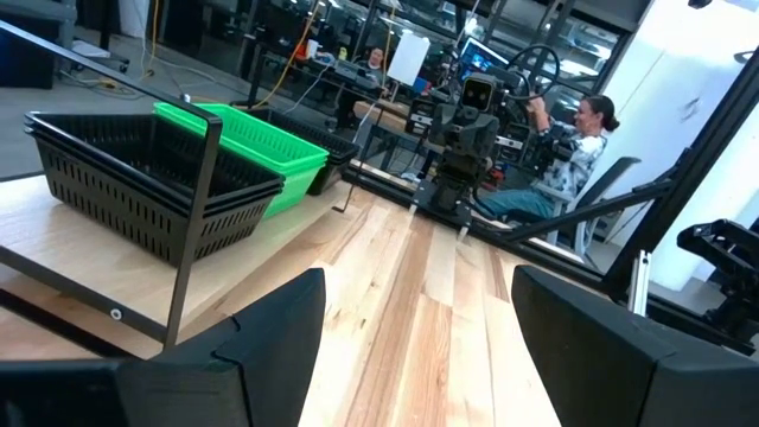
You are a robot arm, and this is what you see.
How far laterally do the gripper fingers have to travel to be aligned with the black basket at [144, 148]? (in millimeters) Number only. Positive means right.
-243
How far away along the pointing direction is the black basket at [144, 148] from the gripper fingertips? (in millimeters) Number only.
272
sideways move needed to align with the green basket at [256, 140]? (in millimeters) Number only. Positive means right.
-167
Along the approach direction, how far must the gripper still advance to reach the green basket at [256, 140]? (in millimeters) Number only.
378
